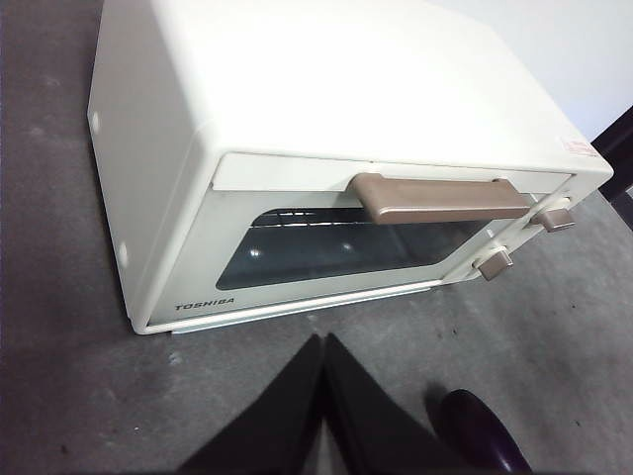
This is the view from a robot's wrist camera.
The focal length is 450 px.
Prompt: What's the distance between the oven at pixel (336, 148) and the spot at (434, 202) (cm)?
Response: Approx. 6.8 cm.

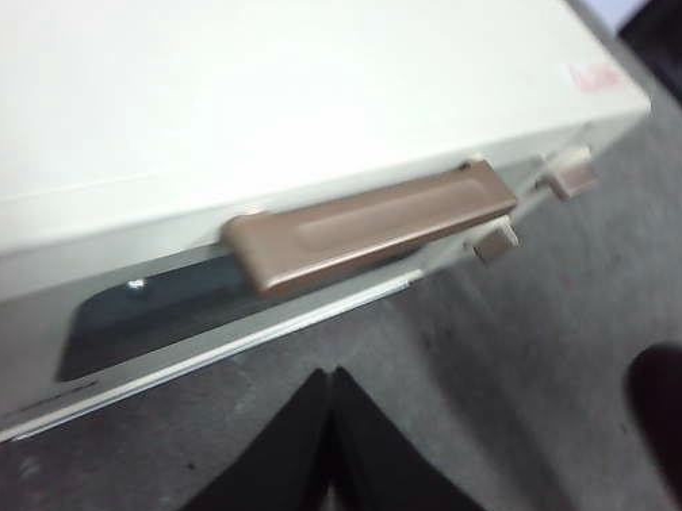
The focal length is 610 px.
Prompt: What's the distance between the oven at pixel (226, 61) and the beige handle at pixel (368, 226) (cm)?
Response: Approx. 7.8 cm.

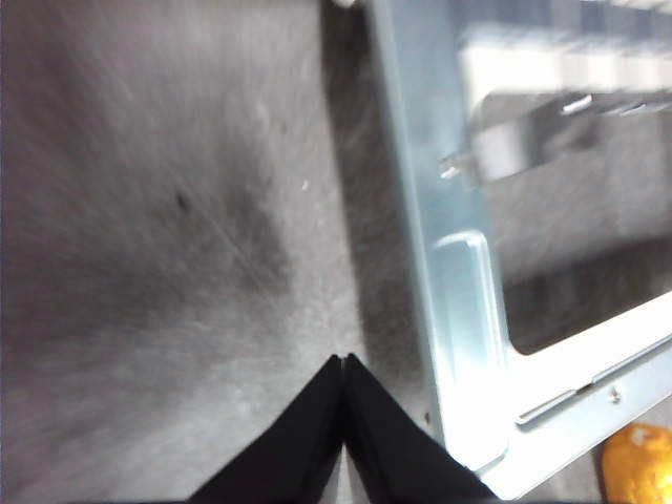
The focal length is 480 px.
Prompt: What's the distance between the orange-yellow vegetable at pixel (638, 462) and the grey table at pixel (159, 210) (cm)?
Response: Approx. 24.4 cm.

